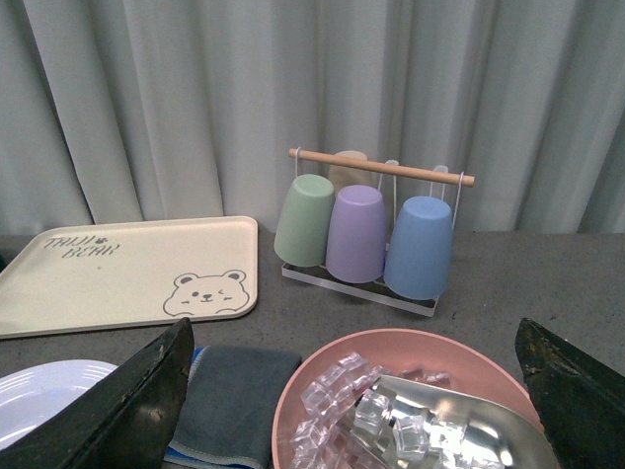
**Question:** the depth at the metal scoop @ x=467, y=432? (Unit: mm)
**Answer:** Approximately 283 millimetres.

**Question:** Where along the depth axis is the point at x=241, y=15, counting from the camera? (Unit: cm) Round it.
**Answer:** Approximately 54 centimetres.

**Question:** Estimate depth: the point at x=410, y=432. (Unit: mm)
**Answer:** Approximately 292 millimetres.

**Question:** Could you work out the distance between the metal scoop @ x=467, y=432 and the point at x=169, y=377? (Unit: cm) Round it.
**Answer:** Approximately 27 centimetres.

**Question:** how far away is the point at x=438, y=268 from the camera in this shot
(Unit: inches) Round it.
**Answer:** Approximately 18 inches.

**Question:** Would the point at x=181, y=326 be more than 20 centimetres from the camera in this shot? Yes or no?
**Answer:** No.

